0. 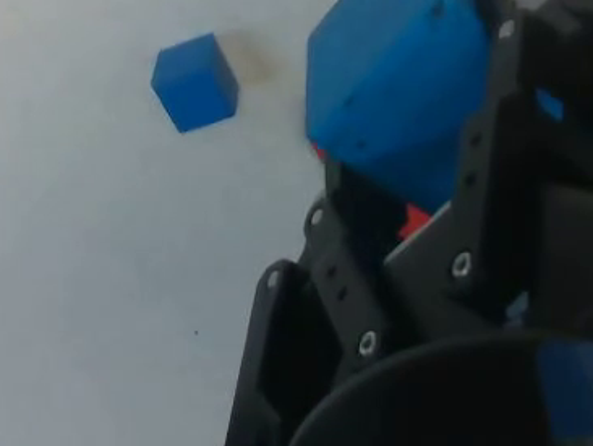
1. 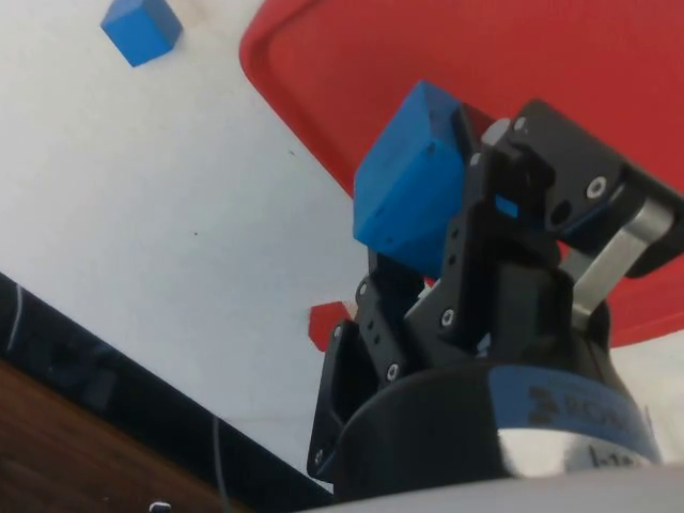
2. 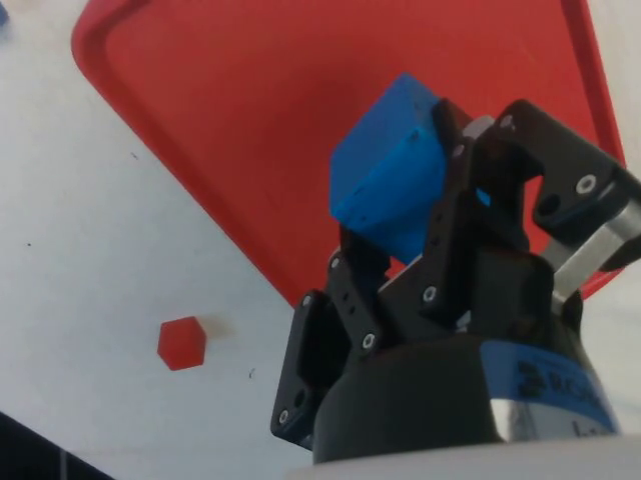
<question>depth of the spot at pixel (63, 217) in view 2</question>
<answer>42.3 centimeters.</answer>
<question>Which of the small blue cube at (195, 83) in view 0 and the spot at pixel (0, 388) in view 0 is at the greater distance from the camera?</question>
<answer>The spot at pixel (0, 388) in view 0.</answer>
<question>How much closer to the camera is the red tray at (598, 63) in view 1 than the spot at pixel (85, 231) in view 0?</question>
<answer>15.0 centimeters.</answer>
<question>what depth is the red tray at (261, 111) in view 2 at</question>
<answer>37.4 centimeters.</answer>
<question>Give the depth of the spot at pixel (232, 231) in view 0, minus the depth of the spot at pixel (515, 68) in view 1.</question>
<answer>13.8 centimeters.</answer>
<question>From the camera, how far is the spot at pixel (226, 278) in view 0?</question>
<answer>54.3 centimeters.</answer>
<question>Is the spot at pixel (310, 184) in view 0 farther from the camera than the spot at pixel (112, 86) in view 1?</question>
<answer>Yes.</answer>
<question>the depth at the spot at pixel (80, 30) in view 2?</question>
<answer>31.6 centimeters.</answer>
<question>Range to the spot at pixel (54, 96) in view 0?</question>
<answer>47.4 centimeters.</answer>
